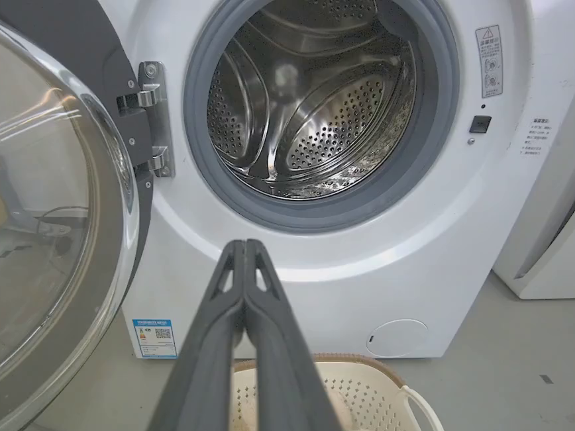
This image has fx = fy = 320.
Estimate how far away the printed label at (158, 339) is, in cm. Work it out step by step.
True size ≈ 6.8 cm
Endpoints: (137, 339), (173, 339)
Apparent size = 173 - 137 = 36 px
Distance from the camera = focal length × true size / apparent size = 320 × 6.8 / 36 = 60.4 cm
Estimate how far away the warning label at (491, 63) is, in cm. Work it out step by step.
True size ≈ 7.8 cm
Endpoints: (487, 27), (495, 95)
Apparent size = √((495 - 487)² + (95 - 27)²) = 68 px
Distance from the camera = focal length × true size / apparent size = 320 × 7.8 / 68 = 36.7 cm
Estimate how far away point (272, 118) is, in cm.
75.7
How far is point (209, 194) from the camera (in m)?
0.457
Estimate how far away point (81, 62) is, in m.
0.266
